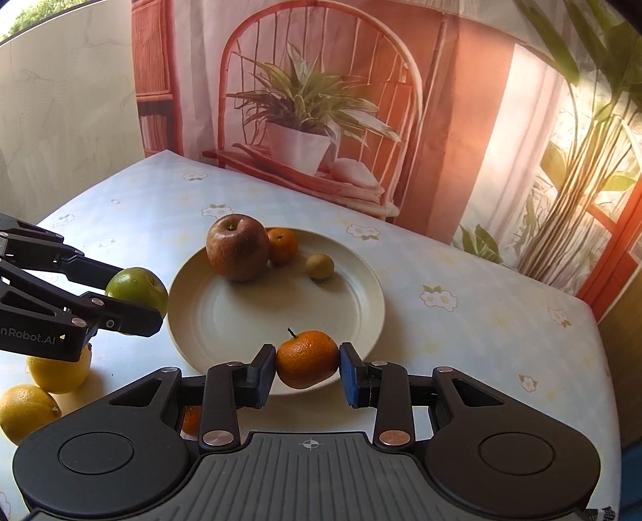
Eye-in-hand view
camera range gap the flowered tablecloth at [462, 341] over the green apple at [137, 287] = 10.5 cm
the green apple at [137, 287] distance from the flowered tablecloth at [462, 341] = 28.7 cm
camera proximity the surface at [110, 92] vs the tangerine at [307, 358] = The tangerine at [307, 358]
